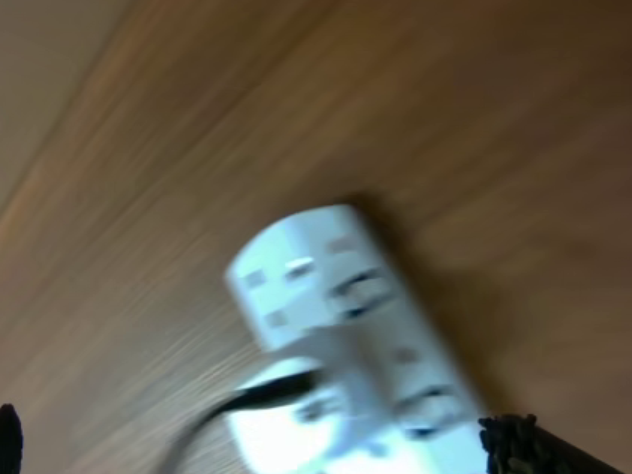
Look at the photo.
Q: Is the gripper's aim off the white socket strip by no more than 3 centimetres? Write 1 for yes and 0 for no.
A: 0
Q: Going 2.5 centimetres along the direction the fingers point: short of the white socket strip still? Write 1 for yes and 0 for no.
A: 1
